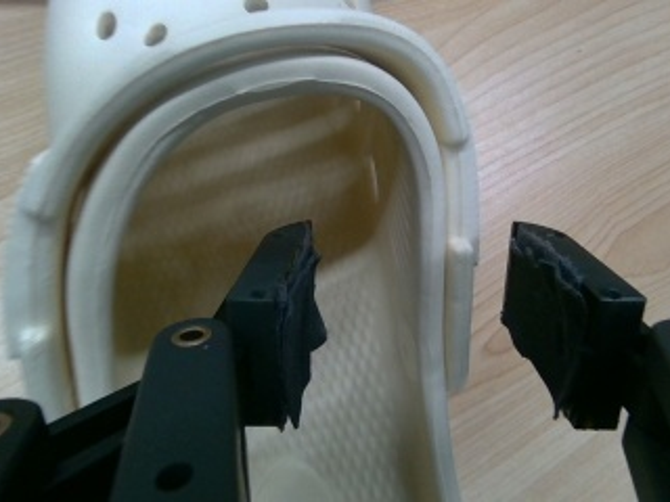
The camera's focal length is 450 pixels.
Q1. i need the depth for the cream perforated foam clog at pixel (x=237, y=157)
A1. ~17.1 cm

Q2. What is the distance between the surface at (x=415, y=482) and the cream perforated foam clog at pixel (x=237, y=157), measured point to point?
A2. ~13.0 cm

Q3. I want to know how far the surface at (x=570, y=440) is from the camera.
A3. ~15.7 cm

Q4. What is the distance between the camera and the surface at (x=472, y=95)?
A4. ~19.3 cm

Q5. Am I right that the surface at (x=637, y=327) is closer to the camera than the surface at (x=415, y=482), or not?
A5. yes

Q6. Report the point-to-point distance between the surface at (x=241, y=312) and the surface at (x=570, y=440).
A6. ~14.3 cm

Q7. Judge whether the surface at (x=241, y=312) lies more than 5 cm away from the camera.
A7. yes

